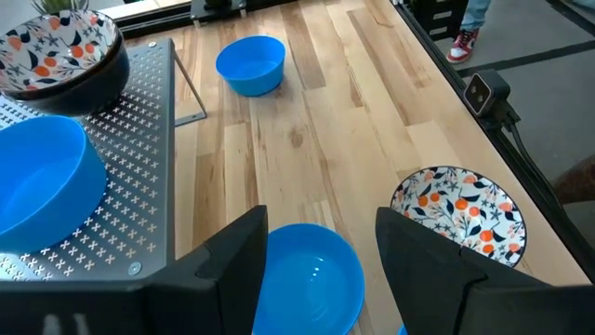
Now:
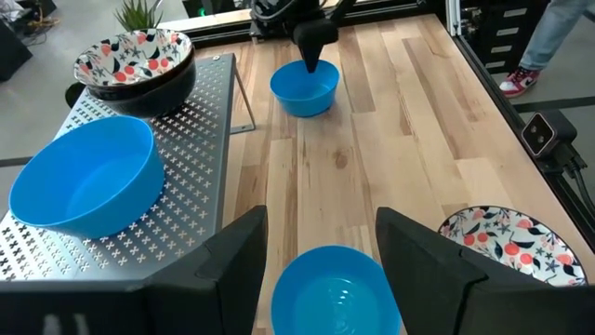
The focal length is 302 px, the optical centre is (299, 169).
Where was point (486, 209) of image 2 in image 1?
[435, 170]
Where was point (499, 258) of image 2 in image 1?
[452, 215]
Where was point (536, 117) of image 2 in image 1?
[475, 78]
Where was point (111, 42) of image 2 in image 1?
[18, 33]
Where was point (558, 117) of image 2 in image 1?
[493, 76]
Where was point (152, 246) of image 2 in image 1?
[100, 250]
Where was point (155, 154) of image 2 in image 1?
[91, 153]
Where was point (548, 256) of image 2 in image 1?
[492, 206]
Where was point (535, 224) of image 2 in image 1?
[479, 178]
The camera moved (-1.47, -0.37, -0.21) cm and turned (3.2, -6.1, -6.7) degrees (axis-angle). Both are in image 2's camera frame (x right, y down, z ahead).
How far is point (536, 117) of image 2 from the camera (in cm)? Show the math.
In image 1: (475, 78)
Lens distortion: small
With the camera's turn undone = (475, 78) rotated by (-3.2, 6.1, 6.7) degrees = (527, 114)
Disparity in x = 527 − 536 = -9 px, too small to triangulate
Estimated depth ≈ 39.0 cm
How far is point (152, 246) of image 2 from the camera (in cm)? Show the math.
In image 1: (100, 250)
Lens distortion: small
With the camera's turn undone = (100, 250) rotated by (-3.2, 6.1, 6.7) degrees = (132, 242)
Disparity in x = 132 − 152 = -20 px
Pixels from centre = 132 − 299 = -167 px
Depth = (focal length × move right − pixels from centre × move ahead) ÷ disparity = (302 × (-1.47) − (-167) × (-0.21)) ÷ (-20) = (-443.94 − 35.07) ÷ (-20) = -479.01 ÷ (-20) = 24.0 cm
